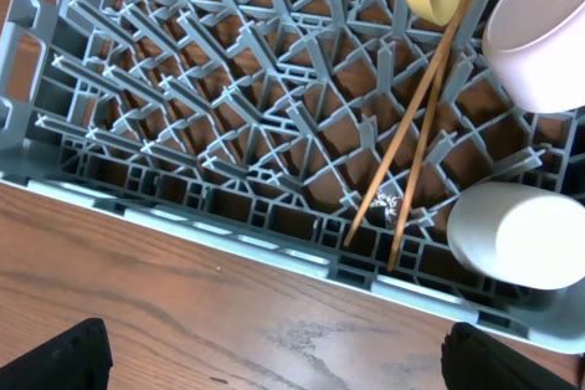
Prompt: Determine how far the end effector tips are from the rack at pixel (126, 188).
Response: 347 millimetres

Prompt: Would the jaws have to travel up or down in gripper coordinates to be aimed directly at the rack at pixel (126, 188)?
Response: down

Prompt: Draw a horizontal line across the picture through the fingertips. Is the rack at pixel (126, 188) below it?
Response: no

